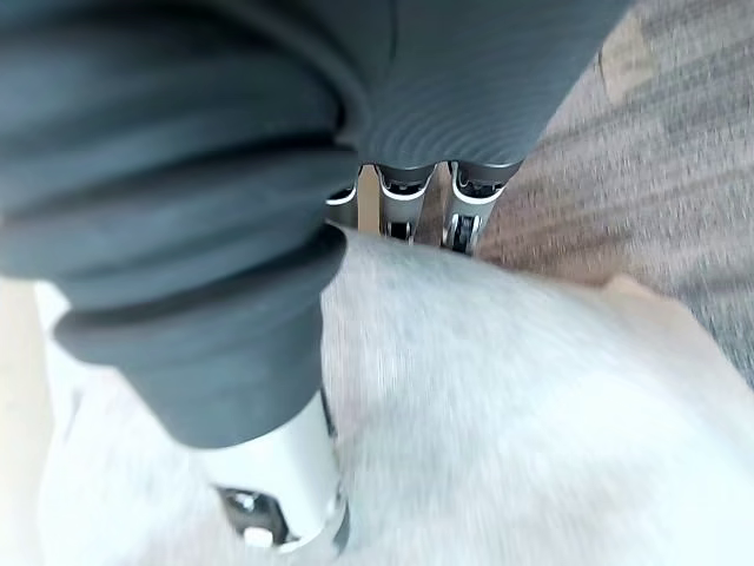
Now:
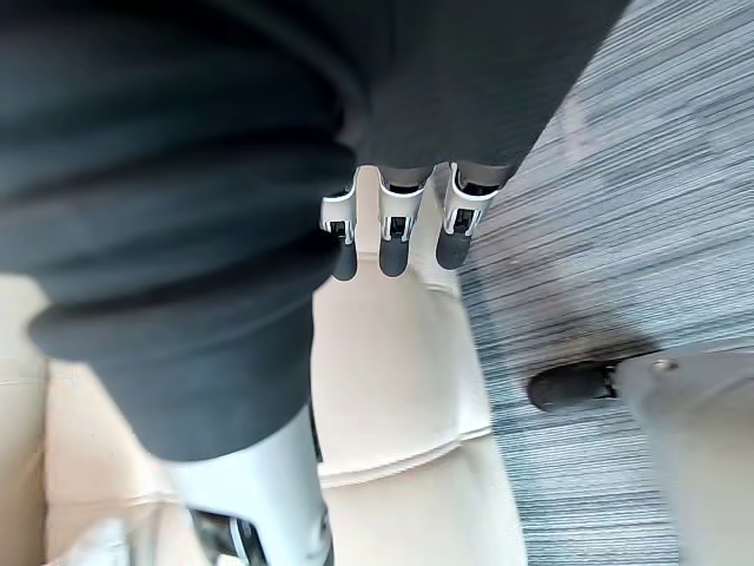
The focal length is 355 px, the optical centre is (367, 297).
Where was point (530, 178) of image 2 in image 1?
hidden
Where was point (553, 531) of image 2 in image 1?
out of view
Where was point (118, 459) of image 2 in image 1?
out of view
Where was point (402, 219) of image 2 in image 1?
on the gripper
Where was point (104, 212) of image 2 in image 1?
on the gripper
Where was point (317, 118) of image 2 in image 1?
on the gripper
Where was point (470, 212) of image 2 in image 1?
on the gripper
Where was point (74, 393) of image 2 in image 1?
out of view
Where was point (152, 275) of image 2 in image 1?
on the gripper
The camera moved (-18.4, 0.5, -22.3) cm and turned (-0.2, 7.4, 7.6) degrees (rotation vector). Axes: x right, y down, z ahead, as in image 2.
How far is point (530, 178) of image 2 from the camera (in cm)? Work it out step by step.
Match in image 1: hidden, so can't triangulate
Depth ≈ 58.6 cm
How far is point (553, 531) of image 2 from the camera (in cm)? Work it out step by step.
Match in image 1: out of view, so can't triangulate
Depth ≈ 53.2 cm
